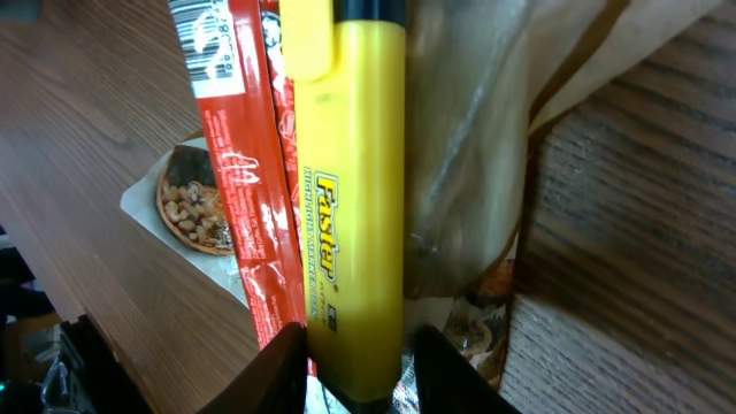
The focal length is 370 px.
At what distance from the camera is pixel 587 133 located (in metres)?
0.091

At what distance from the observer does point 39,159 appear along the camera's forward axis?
336 millimetres

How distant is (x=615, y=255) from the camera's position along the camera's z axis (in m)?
0.092

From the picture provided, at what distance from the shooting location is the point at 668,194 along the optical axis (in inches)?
3.29

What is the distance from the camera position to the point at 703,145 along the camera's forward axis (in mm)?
79

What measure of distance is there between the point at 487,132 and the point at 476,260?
29 millimetres

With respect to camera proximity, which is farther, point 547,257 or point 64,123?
point 64,123

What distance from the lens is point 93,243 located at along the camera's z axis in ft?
0.971

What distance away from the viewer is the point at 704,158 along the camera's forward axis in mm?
79

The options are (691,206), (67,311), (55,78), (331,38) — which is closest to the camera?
(331,38)

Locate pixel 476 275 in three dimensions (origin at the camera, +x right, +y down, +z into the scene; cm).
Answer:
(2.6, 1.6, 8.7)

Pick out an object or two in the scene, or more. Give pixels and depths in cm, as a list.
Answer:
- yellow highlighter [351, 207]: 6.6 cm

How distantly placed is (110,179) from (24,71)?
16.1 centimetres

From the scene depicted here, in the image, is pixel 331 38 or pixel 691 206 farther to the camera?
pixel 691 206

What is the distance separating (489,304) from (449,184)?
3.3 cm

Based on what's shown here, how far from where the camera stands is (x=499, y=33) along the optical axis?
71 mm

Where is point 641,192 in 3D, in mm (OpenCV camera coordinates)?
(65, -3, 86)

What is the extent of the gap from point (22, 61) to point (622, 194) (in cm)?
43.3
